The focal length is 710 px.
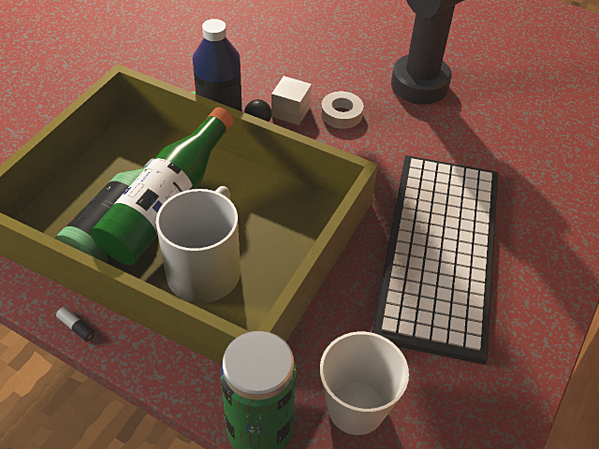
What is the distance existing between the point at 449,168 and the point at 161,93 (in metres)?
0.408

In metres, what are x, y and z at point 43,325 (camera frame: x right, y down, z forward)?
(-0.291, 0.114, 0.808)

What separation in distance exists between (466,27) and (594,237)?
47.1cm

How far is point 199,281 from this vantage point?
79.7cm

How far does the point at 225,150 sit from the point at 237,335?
0.351 metres

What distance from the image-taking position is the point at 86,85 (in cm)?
108.0

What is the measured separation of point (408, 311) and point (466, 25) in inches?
24.34

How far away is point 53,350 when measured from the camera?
800 millimetres

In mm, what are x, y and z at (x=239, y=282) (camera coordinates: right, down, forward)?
(-72, 70, 851)

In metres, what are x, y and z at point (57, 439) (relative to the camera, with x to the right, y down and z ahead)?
(-0.566, 0.503, 1.666)

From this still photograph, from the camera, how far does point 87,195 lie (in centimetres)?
93.2

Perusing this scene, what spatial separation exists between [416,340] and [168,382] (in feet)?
0.914

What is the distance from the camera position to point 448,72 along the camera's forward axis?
1075mm

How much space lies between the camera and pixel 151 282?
0.847 metres

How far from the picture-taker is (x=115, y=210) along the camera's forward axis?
79.0 centimetres

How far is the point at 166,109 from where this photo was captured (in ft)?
3.263

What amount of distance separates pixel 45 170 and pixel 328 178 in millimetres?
369

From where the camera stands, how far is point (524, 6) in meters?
1.262
